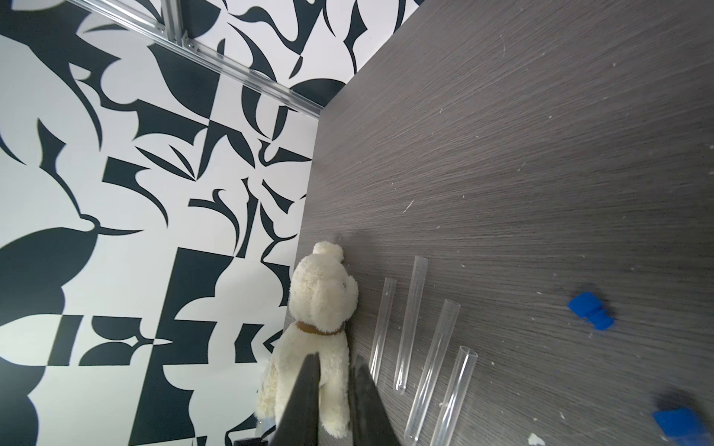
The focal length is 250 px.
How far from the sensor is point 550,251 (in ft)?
0.651

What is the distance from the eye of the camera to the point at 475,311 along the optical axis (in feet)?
0.788

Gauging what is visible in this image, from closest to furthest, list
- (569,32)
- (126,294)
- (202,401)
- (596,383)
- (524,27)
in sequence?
(596,383) → (569,32) → (524,27) → (126,294) → (202,401)

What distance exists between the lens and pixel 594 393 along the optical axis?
16.2 centimetres

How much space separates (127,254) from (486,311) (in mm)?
710

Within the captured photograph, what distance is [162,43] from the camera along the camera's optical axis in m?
0.611

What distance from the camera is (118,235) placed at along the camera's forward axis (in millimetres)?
560

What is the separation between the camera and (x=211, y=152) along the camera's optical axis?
0.665m

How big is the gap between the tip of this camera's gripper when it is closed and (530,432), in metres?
0.190

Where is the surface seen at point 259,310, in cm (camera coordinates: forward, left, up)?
(70.7, 24.0, -22.4)

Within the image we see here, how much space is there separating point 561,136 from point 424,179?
5.92 inches

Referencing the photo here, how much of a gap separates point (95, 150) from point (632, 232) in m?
0.845

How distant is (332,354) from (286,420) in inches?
12.94

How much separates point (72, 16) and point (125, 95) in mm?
167

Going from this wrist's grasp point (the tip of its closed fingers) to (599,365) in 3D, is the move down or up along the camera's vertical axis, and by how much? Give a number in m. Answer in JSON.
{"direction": "down", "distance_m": 0.035}

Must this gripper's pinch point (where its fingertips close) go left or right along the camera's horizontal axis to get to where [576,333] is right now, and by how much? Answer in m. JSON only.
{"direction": "right", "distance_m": 0.162}

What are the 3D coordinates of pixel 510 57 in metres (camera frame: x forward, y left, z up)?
(0.263, -0.176, 0.165)

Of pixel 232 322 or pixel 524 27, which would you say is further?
pixel 232 322

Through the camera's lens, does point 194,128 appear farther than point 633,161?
Yes

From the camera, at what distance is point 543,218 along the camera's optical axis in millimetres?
207

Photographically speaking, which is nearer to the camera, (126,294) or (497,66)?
(497,66)

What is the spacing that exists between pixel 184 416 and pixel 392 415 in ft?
2.523

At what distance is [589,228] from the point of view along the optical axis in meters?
0.180

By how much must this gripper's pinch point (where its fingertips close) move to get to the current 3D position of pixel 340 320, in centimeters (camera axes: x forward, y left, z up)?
(25.8, 0.7, -7.4)

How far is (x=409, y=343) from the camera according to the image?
301 millimetres

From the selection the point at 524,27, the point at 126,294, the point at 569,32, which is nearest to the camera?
the point at 569,32

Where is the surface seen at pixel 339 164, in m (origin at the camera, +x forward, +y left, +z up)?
(0.612, 0.013, 0.139)
